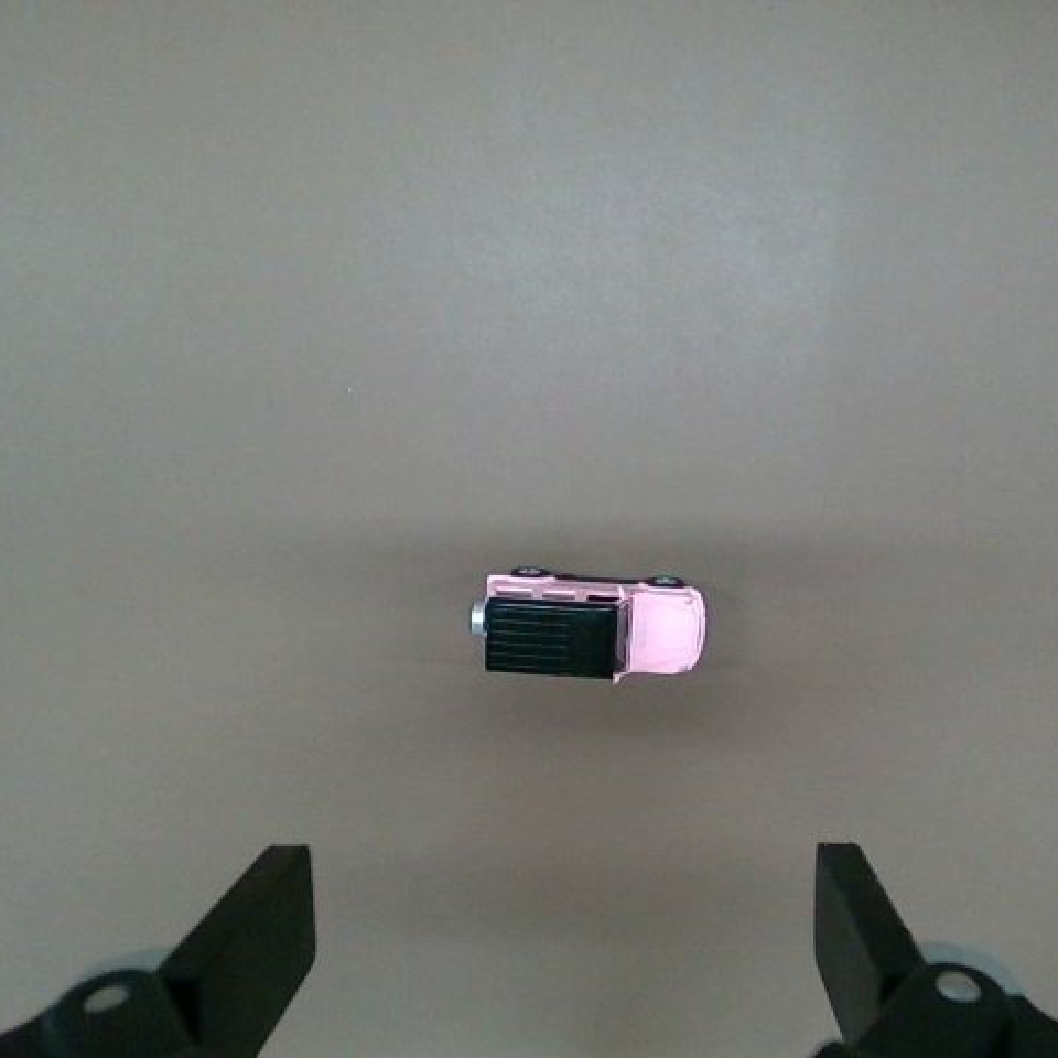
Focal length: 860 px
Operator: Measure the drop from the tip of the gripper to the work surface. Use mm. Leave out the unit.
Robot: 347
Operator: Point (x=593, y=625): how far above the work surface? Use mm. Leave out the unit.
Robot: 57
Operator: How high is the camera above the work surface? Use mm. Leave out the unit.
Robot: 498
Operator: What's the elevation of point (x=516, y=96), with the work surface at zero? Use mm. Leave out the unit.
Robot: 0
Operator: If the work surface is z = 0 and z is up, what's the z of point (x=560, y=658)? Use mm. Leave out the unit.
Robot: 56
